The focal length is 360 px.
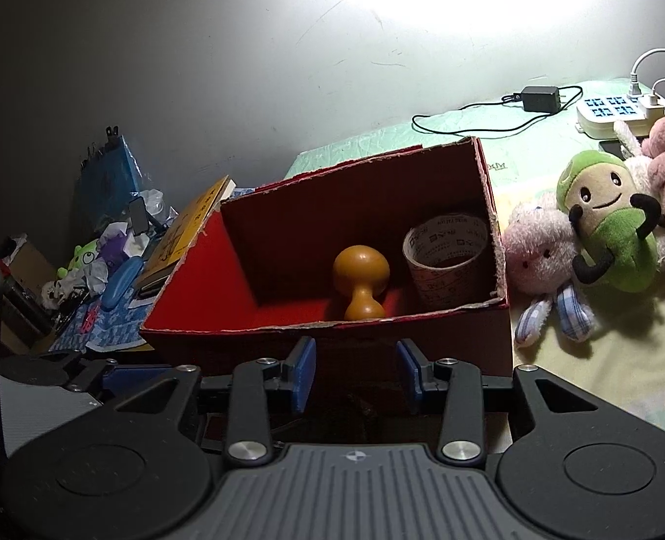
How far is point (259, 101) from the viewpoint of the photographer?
0.661 metres

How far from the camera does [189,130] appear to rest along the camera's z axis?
0.722 meters

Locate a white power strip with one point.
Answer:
(619, 117)

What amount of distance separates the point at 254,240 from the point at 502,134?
39.4 cm

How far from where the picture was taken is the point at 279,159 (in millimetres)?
741

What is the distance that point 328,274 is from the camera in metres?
0.396

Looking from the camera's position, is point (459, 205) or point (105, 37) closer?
point (459, 205)

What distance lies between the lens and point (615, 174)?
0.711ft

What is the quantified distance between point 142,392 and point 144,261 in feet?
2.439

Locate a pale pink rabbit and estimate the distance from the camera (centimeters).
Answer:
[540, 256], 25.3 centimeters

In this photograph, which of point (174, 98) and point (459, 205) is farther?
point (174, 98)

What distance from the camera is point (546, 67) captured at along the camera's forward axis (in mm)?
494

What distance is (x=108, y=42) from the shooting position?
1.941 feet

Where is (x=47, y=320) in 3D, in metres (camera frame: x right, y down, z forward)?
(-0.756, 0.142, 0.753)

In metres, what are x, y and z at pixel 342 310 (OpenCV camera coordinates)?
(0.010, 0.040, 0.361)

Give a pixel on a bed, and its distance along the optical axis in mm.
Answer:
(638, 368), 192 mm

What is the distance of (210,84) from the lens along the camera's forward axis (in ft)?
2.117

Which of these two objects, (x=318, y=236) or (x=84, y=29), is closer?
(x=318, y=236)

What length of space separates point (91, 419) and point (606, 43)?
2.519ft

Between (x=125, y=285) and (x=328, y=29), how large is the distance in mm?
607
